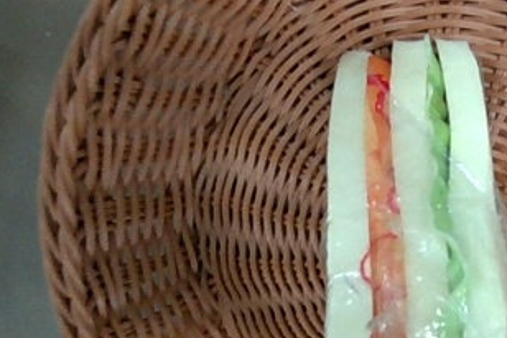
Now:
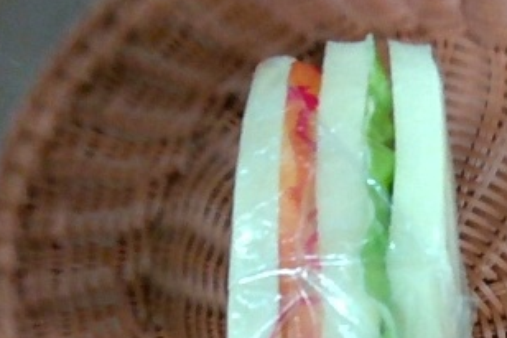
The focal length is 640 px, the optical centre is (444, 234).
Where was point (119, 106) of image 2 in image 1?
[155, 54]
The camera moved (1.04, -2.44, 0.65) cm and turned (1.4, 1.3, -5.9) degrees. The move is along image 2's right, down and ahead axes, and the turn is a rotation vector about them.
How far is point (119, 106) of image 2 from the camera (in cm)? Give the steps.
Same point in image 1: (155, 54)
Lens distortion: small
With the camera's turn undone = (155, 54) rotated by (-1.4, -1.3, 5.9) degrees = (159, 39)
Shift in y = 39 - 106 = -67 px
Pixels from centre = 39 - 234 = -195 px
Depth = (focal length * move down - pixels from centre * move ahead) / shift = (640 * (-2.44) - (-195) * 0.65) / (-67) = (-1561.6 - (-126.75)) / (-67) = -1434.85 / (-67) = 21.4 cm
